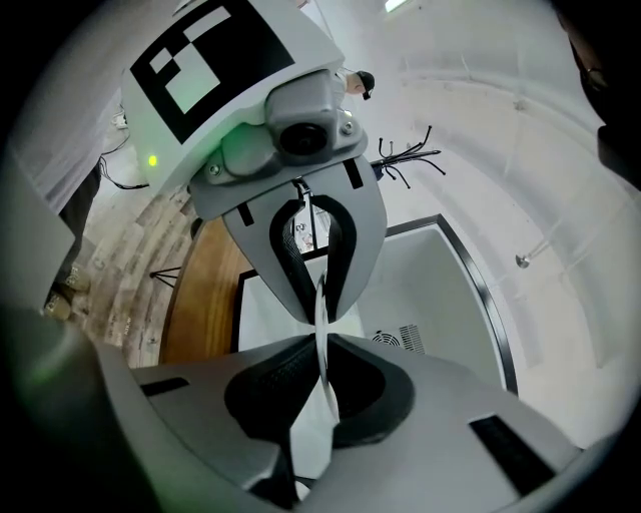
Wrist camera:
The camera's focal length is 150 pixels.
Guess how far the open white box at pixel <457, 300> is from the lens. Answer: 215 mm
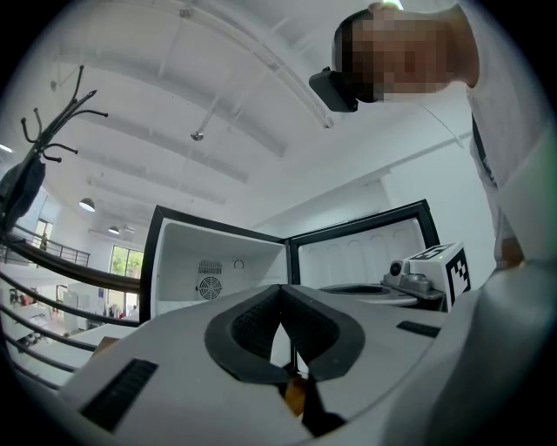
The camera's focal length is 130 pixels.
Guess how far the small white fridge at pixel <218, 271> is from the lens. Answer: 485 mm
